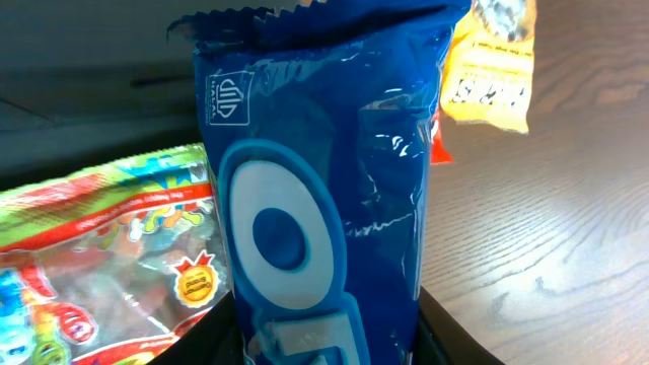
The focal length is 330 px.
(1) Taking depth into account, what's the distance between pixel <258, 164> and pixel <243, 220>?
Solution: around 11 mm
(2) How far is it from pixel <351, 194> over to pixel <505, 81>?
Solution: around 286 mm
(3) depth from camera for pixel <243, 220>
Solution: around 64 mm
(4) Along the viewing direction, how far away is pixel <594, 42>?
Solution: around 383 mm
